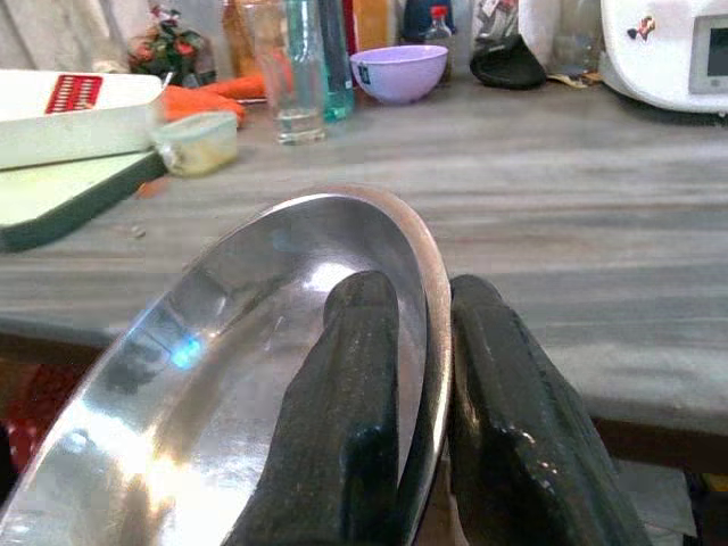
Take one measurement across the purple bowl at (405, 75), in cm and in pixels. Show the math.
Actual span ≈ 11.6 cm
Edge pixels: (355, 75), (440, 75)
Apparent span = 440 - 355 = 85 px
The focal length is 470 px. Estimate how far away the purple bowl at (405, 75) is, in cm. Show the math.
Depth = focal length * actual span / apparent span = 470 * 11.6 / 85 = 64.1 cm
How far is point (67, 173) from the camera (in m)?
0.464
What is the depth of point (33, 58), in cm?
92.7
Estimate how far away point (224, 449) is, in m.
0.162
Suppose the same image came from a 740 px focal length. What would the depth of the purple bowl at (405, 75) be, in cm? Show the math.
Depth = focal length * actual span / apparent span = 740 * 11.6 / 85 = 101.0 cm
